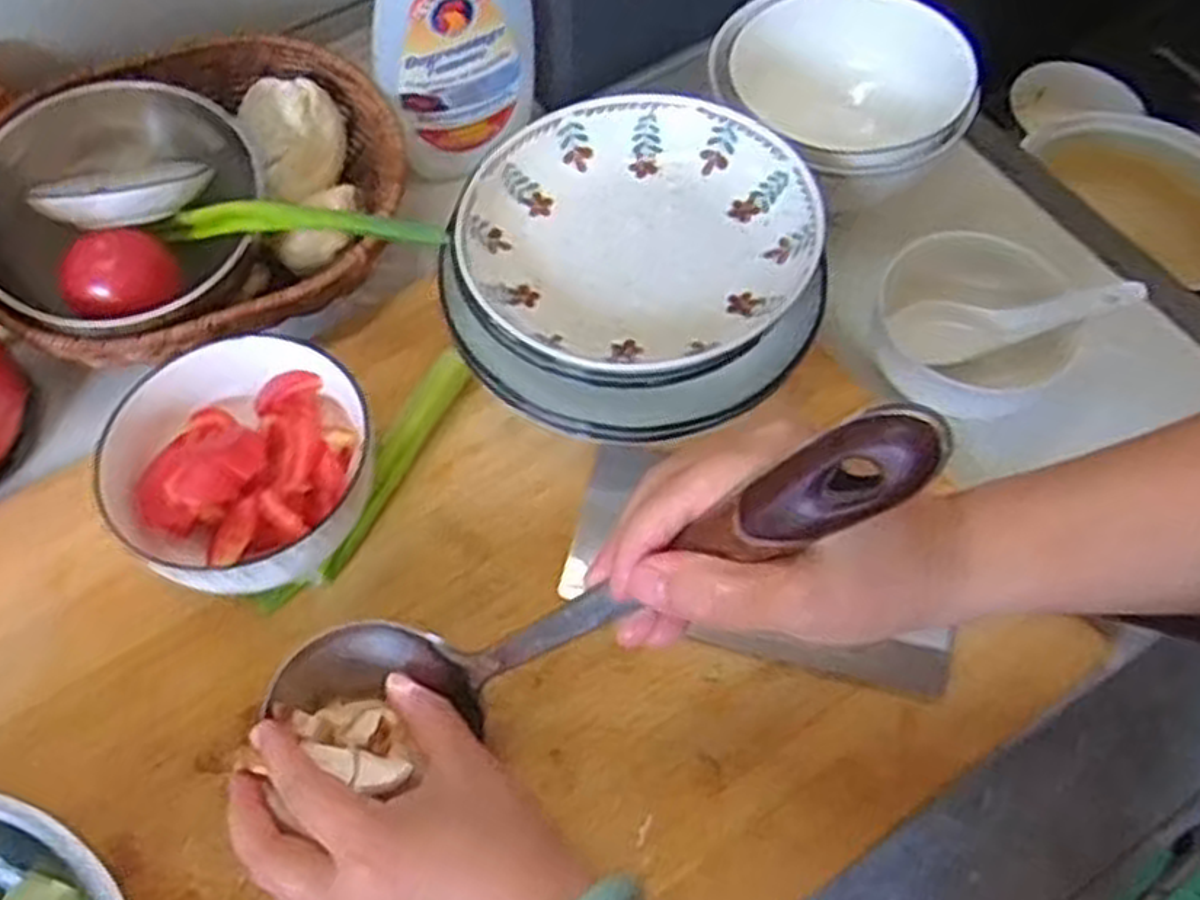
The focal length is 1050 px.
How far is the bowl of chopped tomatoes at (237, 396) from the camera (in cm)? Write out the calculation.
Edges: (94, 461), (374, 461)
Real size across the view ≈ 13.3 cm
Size in pixels = 374 - 94 = 280 px
Distance from the camera = focal length * real size / size in pixels = 1050 * 13.3 / 280 = 49.9 cm
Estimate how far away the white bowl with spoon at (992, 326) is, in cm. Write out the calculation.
Edges: (874, 303), (1142, 303)
Real size across the view ≈ 14.1 cm
Size in pixels = 1142 - 874 = 268 px
Distance from the camera = focal length * real size / size in pixels = 1050 * 14.1 / 268 = 55.2 cm
